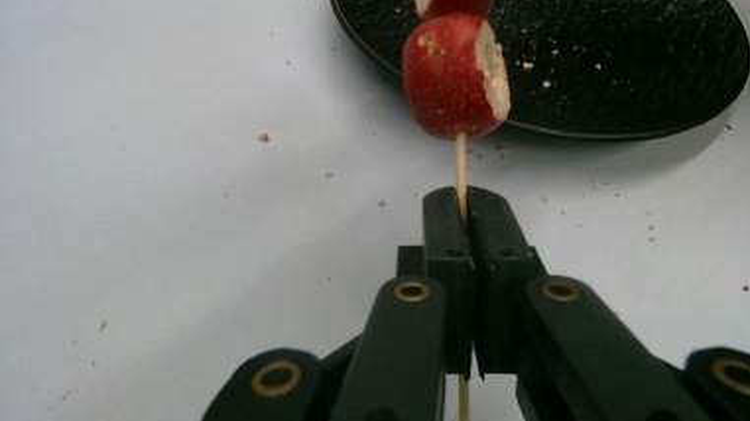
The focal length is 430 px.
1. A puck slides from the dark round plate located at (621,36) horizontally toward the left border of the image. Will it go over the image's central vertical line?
Yes
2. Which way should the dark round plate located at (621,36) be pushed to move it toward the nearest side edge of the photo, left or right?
Right
